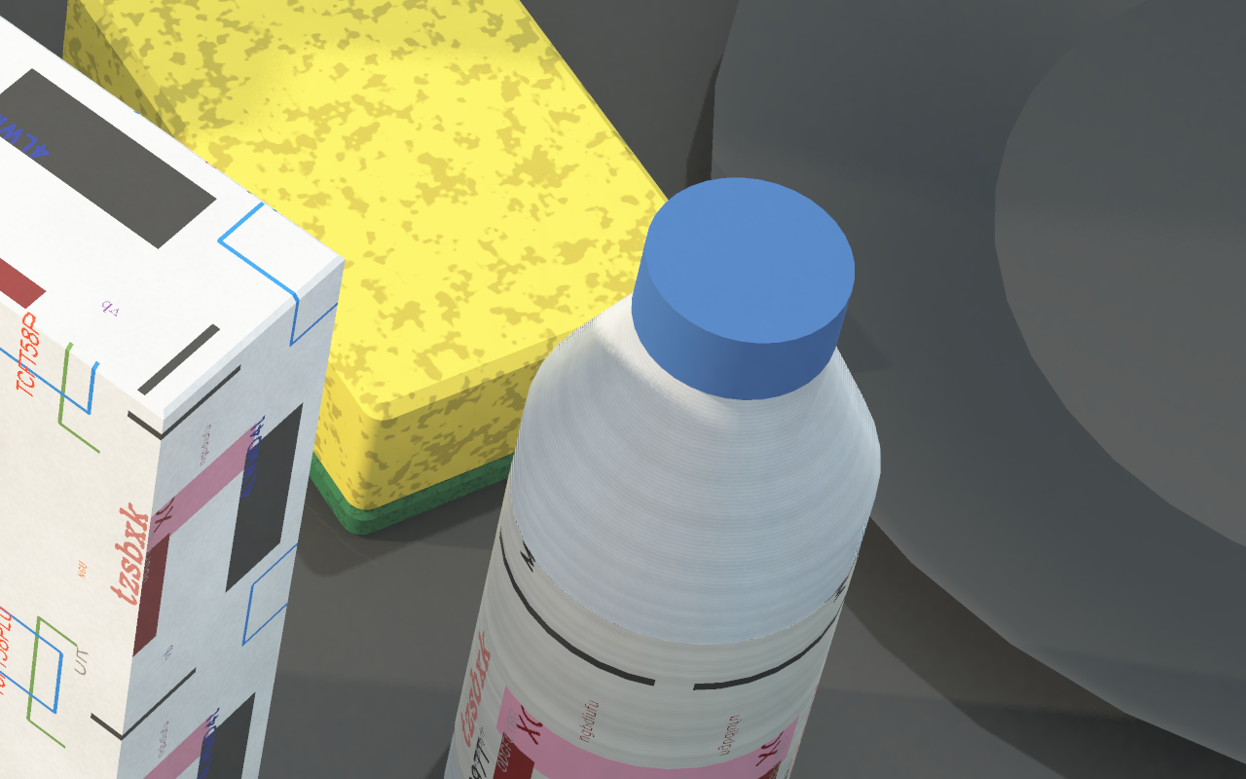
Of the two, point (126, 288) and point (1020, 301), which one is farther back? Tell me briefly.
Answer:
When point (126, 288) and point (1020, 301) are compared by camera distance, the farther is point (1020, 301).
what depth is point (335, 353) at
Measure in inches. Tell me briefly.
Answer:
Point (335, 353) lies at roughly 34 inches from the camera.
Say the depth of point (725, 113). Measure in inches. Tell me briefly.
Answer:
Point (725, 113) sits 37 inches from the camera.
